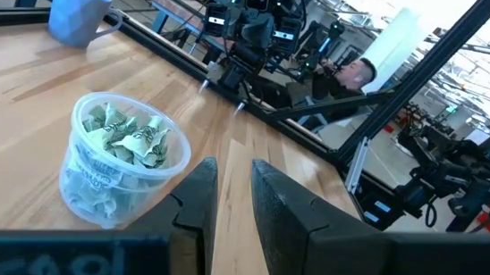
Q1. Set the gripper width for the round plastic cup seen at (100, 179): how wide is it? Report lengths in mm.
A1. approx. 80 millimetres

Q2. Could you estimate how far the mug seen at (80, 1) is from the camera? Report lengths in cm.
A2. approx. 46.9 centimetres

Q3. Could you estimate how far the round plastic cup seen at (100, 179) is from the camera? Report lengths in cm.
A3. approx. 21.0 centimetres

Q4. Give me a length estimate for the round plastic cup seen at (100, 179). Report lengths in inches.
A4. approx. 4.7 inches

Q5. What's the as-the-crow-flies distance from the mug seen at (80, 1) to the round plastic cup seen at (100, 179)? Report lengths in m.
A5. approx. 0.378 metres

